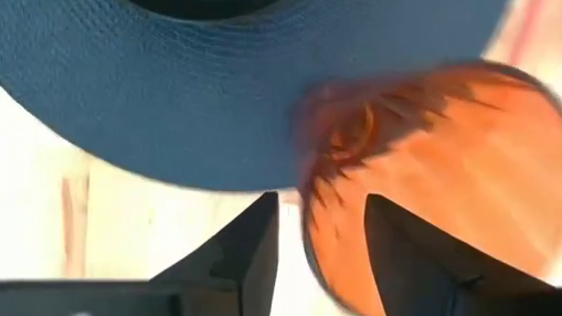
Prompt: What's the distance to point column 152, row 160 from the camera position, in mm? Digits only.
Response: 254

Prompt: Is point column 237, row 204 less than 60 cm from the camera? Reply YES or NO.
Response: YES

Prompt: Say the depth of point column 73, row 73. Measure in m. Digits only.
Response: 0.236

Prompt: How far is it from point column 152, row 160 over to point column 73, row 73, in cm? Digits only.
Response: 7.6

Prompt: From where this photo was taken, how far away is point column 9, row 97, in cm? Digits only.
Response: 23.6

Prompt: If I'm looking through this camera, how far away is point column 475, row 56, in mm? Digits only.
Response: 256

